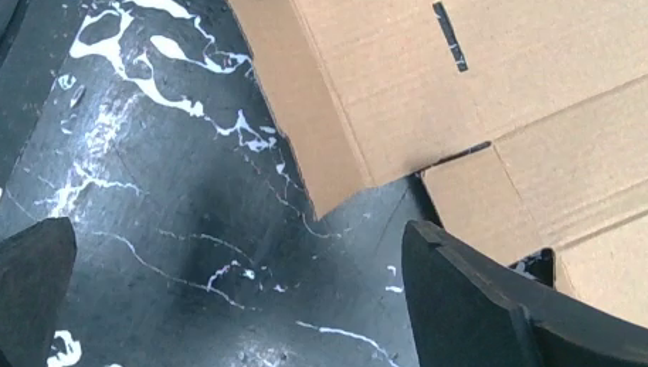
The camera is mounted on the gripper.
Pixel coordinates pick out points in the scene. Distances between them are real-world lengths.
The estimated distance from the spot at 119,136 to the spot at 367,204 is 10.4 centimetres.
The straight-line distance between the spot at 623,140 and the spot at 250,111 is 15.2 centimetres.
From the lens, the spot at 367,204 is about 25.4 centimetres away.
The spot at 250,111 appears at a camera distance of 24.5 centimetres.
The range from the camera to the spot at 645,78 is 26.5 centimetres.
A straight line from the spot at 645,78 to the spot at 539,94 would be 4.6 centimetres long.
